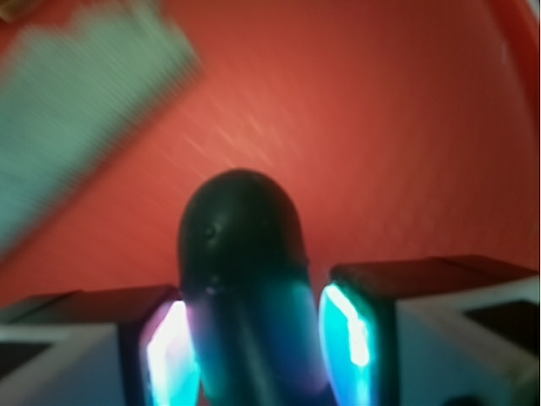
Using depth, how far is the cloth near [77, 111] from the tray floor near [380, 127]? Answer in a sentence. From the cloth near [77, 111] to the tray floor near [380, 127] it is 137 millimeters.
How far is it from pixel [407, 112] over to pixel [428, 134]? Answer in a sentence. The Euclidean distance from pixel [407, 112] to pixel [428, 134] measures 14 millimeters.
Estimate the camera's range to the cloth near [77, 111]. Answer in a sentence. The cloth near [77, 111] lies at roughly 122 millimeters from the camera.
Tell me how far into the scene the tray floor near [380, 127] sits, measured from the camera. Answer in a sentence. The depth of the tray floor near [380, 127] is 122 millimeters.
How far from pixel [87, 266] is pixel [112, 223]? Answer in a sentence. distance from pixel [112, 223] to pixel [87, 266] is roughly 24 millimeters
